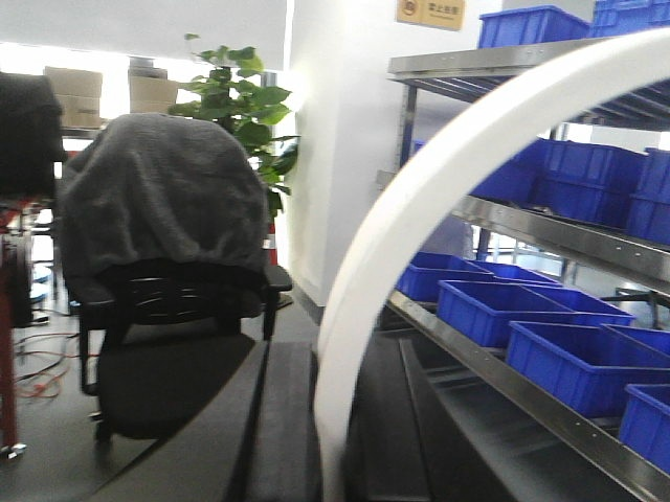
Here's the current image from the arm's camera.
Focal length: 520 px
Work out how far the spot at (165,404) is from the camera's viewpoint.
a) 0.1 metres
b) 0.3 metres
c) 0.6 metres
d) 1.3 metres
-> d
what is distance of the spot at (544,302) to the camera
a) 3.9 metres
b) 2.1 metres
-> b
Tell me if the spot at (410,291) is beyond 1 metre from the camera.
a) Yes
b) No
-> a
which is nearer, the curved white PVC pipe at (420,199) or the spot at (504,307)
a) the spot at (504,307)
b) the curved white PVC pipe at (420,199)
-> b
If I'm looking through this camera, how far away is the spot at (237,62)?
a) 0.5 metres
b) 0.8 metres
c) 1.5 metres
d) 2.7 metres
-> d
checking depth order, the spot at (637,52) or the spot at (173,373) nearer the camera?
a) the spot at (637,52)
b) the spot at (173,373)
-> a
